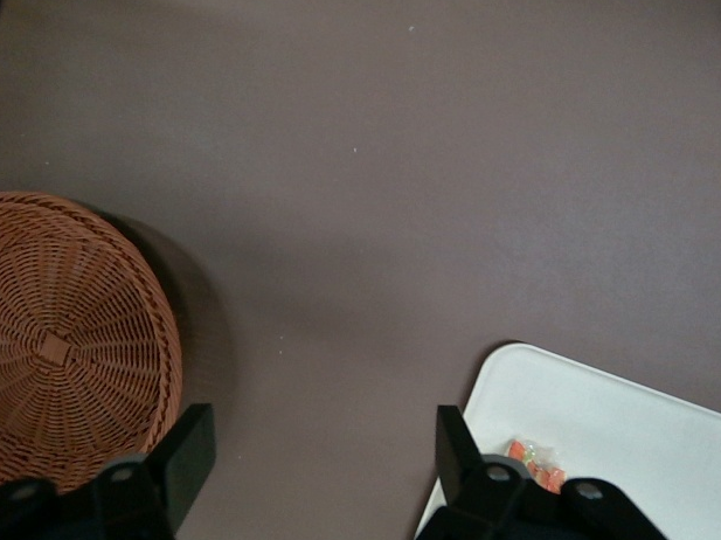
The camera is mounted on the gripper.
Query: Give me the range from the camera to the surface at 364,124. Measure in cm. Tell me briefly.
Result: 39.8 cm, roughly.
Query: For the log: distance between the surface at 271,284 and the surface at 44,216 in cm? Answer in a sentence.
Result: I get 20.3 cm.
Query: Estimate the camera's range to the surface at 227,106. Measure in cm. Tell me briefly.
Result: Looks like 41.1 cm.
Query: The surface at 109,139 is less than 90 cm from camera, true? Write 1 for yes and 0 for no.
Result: 1
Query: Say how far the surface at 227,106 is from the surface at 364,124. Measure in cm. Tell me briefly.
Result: Best guess: 12.6 cm.
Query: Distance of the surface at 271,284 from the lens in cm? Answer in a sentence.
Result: That's 41.9 cm.
